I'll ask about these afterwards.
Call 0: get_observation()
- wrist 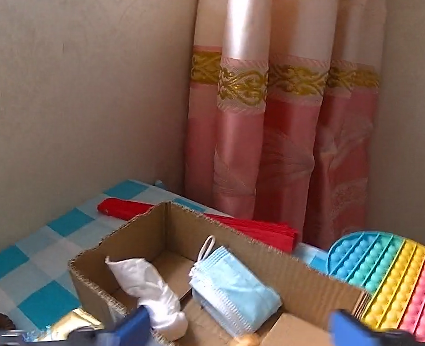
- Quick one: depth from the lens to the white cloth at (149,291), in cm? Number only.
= 27
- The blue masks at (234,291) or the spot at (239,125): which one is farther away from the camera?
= spot at (239,125)
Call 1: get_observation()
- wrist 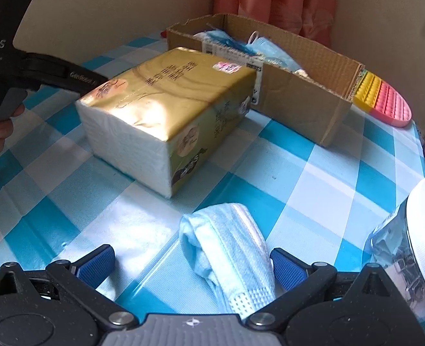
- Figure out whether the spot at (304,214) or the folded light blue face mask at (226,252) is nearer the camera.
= folded light blue face mask at (226,252)
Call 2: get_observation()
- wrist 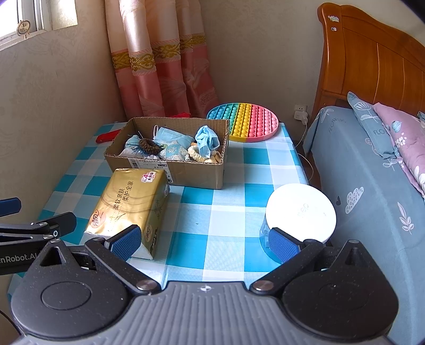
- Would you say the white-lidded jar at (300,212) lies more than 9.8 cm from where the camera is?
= yes
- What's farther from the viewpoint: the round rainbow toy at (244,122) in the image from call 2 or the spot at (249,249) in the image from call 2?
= round rainbow toy at (244,122) in the image from call 2
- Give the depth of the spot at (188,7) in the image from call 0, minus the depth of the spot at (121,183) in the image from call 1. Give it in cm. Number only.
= 37
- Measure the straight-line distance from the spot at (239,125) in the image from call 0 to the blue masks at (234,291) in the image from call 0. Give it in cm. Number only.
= 27
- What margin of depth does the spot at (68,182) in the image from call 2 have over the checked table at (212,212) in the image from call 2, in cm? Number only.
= 7
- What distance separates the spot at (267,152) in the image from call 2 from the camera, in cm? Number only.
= 43
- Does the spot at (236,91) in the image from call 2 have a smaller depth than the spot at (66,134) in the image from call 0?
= no
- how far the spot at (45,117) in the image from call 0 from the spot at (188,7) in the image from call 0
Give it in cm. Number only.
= 32
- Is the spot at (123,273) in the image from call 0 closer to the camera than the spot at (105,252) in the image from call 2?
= no
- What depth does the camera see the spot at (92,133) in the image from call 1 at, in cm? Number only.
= 18
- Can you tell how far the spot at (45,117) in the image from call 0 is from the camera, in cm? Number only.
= 40
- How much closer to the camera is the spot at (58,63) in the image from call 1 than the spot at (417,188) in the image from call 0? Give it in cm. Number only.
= 76
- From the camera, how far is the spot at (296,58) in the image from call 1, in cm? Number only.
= 31
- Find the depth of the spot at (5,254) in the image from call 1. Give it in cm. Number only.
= 13
